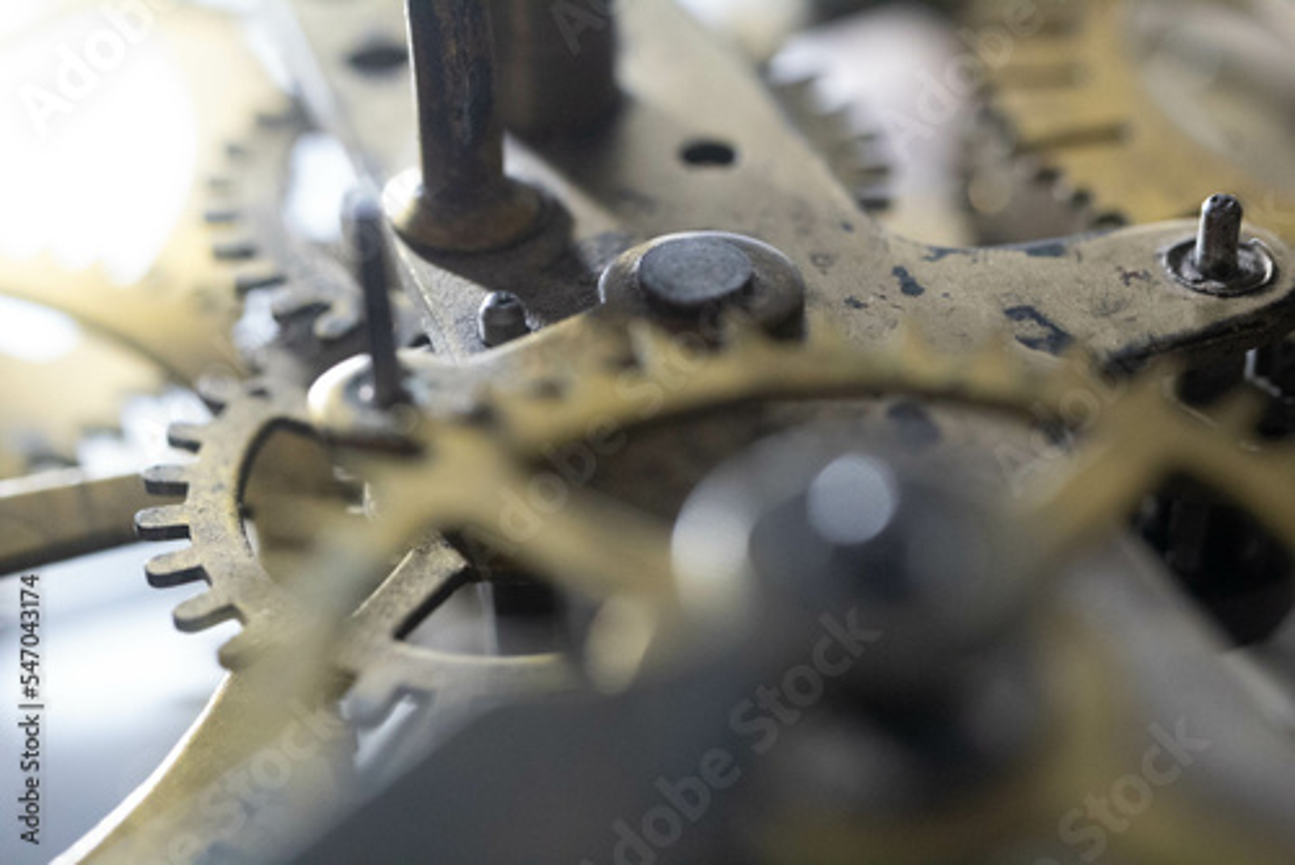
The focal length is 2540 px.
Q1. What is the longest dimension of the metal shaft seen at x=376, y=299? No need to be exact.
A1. About 1 centimetre.

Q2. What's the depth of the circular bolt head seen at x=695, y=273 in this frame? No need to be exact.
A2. Maybe 15 centimetres.

